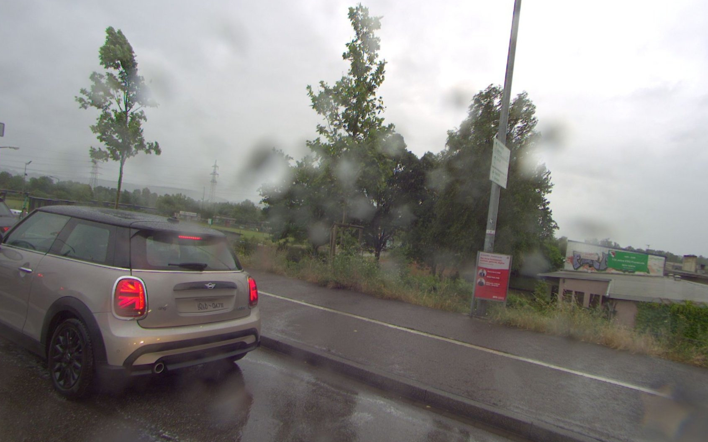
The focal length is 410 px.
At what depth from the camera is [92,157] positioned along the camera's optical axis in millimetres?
17817

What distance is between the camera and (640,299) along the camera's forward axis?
15.8 meters

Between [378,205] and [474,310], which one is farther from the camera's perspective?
[378,205]

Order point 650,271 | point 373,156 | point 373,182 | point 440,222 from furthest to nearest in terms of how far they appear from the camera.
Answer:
point 650,271
point 440,222
point 373,182
point 373,156

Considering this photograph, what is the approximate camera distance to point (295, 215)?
145 ft

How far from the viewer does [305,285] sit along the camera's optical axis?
940 centimetres

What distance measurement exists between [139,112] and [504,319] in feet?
59.4

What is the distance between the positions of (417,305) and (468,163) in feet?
85.1

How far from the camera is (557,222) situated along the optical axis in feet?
164

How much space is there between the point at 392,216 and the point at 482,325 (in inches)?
1306

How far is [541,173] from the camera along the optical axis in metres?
31.5

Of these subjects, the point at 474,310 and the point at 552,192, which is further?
the point at 552,192

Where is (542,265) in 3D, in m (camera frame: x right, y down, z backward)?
(22.46, 5.12, -48.13)

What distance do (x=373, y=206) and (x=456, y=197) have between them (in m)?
16.8

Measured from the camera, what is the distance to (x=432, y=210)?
37635mm

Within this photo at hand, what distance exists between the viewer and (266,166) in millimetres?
44915

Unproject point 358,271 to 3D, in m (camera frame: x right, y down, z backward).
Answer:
(0.10, 1.12, -9.45)

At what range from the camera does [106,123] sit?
17.5 metres

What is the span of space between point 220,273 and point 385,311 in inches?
172

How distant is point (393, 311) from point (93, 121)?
2042cm

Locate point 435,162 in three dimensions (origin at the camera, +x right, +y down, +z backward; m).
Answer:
(7.82, -5.42, -39.55)

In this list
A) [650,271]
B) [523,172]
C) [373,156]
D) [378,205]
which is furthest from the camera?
[650,271]

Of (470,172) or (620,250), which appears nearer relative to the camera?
(470,172)
